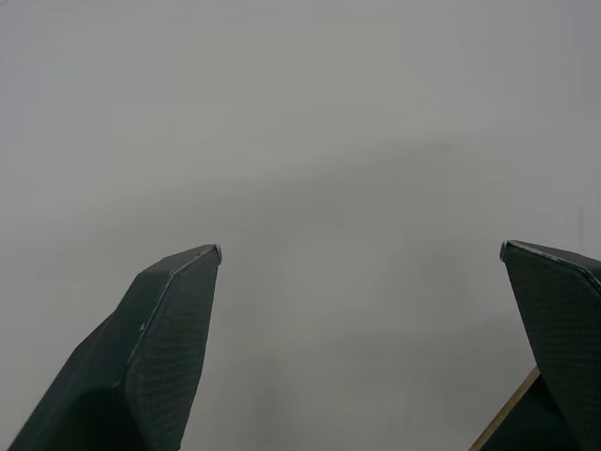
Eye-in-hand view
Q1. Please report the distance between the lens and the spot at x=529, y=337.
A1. 8.7 cm.

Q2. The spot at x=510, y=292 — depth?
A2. 10.6 cm.

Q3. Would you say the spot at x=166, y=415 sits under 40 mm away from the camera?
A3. No.

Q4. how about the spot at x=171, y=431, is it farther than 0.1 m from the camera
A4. No.

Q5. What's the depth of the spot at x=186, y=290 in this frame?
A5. 7.7 cm.

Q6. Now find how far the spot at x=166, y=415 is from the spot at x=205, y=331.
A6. 2.4 cm.

